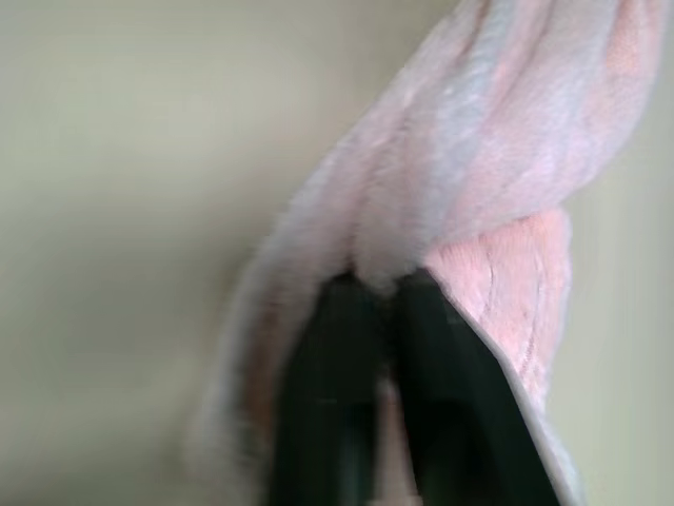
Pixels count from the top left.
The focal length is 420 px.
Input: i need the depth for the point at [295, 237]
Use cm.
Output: roughly 8.6 cm
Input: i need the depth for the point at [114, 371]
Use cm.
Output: roughly 7.2 cm
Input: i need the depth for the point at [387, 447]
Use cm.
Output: roughly 6.9 cm
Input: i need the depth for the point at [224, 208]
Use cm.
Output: roughly 8.4 cm
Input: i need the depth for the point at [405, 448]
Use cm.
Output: roughly 6.8 cm
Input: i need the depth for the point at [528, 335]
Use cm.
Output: roughly 12.1 cm
